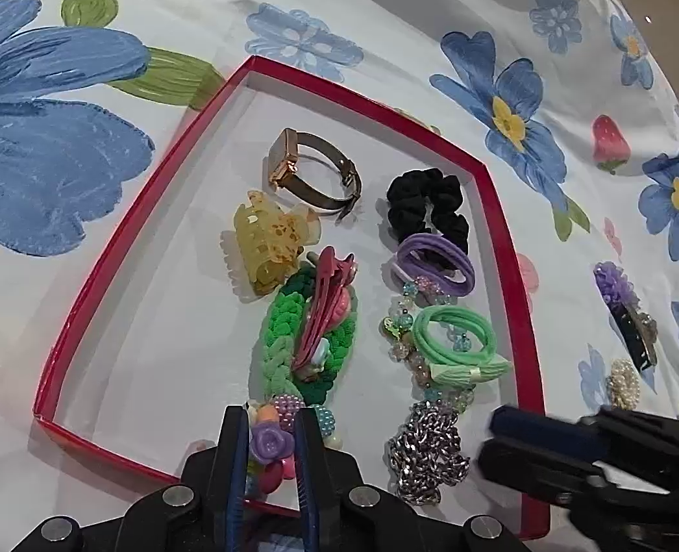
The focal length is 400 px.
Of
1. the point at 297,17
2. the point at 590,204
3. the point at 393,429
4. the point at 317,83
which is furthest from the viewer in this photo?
the point at 590,204

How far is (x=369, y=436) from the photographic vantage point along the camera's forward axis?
159 millimetres

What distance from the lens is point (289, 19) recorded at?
0.321 metres

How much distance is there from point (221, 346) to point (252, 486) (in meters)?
0.060

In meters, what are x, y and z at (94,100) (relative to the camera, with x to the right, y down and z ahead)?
(-0.130, -0.103, 0.177)

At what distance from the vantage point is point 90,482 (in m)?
0.096

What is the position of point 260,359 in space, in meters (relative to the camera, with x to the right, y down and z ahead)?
(-0.032, 0.034, 0.157)

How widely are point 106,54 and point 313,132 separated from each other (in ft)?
0.506

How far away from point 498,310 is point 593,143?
1.819ft

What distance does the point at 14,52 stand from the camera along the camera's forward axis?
6.35 inches

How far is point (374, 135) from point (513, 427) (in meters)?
0.239

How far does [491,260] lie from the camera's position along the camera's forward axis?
272mm

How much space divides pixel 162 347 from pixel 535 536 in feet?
0.604

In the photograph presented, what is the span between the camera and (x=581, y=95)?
538 millimetres

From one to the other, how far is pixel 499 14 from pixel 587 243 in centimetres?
32.7

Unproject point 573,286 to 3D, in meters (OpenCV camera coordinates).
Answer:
(0.244, 0.004, 0.364)

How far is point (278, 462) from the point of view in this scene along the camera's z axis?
111 mm

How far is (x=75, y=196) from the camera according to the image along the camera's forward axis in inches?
5.74

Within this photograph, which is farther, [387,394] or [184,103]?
[184,103]

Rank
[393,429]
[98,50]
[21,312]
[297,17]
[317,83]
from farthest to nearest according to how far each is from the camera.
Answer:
[297,17], [317,83], [98,50], [393,429], [21,312]

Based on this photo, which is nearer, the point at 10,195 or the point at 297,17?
the point at 10,195

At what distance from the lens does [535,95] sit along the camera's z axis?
52.6 cm

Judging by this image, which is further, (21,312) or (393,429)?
(393,429)
